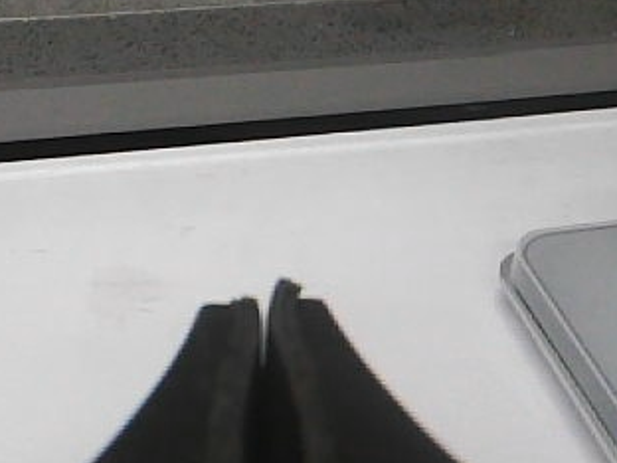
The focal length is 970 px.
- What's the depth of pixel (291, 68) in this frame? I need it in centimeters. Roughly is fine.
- 59 centimeters.
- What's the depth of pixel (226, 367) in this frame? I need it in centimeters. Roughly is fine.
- 10 centimeters.
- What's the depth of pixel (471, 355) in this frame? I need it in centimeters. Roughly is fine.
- 47 centimeters.
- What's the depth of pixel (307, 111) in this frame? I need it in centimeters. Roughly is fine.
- 61 centimeters.
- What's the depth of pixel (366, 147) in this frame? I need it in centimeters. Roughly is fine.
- 61 centimeters.
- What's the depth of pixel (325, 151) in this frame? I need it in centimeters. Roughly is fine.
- 60 centimeters.
